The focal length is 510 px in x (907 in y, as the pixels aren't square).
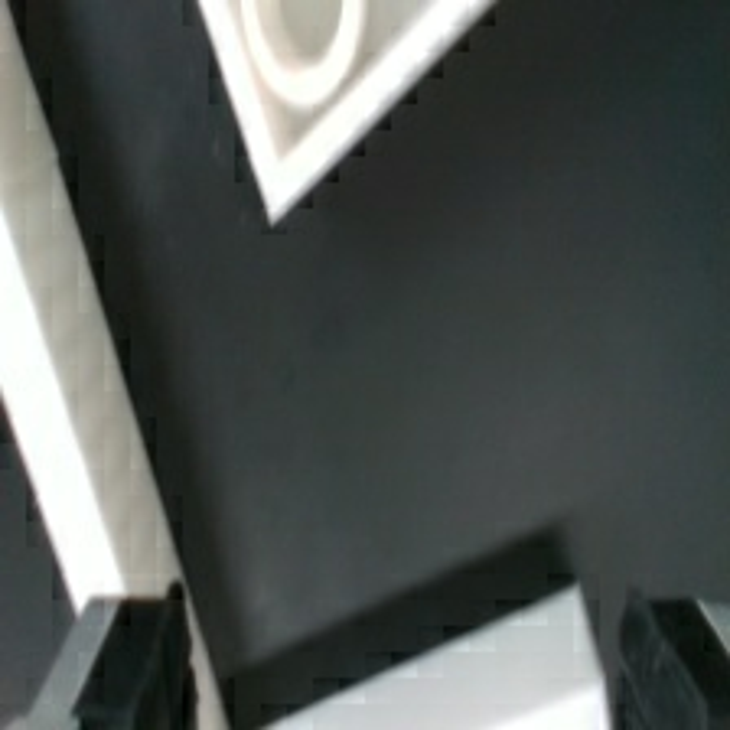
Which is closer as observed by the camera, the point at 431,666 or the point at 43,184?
the point at 43,184

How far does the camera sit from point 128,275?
7.42 inches

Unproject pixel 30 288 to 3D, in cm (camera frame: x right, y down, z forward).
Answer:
(-10.7, -1.3, 16.3)

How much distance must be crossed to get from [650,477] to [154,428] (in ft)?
0.616

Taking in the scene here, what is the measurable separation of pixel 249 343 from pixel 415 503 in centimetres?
7.2

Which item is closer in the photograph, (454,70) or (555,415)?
(454,70)

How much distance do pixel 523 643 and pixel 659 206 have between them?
0.098 m

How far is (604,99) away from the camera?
16.5 centimetres

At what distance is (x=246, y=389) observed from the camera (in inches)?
7.65

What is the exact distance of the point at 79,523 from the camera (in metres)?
0.176

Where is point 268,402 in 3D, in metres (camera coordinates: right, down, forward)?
(-0.038, 0.009, 0.195)

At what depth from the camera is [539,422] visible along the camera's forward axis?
190mm

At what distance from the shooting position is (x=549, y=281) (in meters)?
0.179

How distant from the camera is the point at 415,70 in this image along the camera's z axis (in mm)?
162

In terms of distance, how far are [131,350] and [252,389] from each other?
0.151ft

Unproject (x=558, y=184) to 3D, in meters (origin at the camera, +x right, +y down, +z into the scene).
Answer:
(0.063, -0.033, 0.172)

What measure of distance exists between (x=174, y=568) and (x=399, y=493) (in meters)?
0.089

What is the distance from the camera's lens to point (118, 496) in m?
0.180

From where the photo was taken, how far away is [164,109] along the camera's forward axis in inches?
6.90

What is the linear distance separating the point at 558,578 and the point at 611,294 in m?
0.065

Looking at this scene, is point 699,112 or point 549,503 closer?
point 699,112
